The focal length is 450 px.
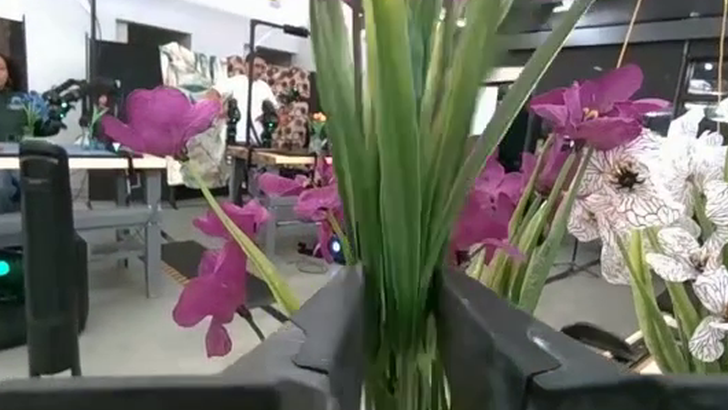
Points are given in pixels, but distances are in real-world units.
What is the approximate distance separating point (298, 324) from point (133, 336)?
265.9 cm

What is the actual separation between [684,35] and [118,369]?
4.877 metres

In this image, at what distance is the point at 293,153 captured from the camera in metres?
3.582

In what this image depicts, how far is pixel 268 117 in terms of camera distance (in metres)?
3.589

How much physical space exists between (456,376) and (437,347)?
1.3 cm

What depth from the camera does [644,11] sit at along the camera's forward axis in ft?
13.254

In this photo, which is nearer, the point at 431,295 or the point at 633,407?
the point at 633,407

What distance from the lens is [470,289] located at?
9.0 cm

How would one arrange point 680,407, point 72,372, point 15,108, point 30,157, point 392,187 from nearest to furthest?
1. point 680,407
2. point 392,187
3. point 30,157
4. point 72,372
5. point 15,108

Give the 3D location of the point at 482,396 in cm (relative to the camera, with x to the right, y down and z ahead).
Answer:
(2.0, 3.3, 7.5)

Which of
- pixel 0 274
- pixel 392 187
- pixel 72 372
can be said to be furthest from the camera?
pixel 0 274

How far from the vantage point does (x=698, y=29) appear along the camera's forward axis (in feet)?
12.477

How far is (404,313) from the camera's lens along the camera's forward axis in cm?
9.9

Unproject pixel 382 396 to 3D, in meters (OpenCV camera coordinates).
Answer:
(0.004, 0.045, 0.104)

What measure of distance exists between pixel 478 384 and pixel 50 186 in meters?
1.633

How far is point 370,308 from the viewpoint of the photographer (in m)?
0.101

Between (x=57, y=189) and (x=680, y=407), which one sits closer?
(x=680, y=407)

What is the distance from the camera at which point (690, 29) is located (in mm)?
3838

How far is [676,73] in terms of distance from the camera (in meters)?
3.924

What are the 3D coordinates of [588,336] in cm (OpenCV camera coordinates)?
(32.1, 18.7, 63.3)

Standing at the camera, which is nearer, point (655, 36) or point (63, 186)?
point (63, 186)

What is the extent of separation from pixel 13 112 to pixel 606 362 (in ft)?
10.004

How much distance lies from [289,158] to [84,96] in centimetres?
135.6
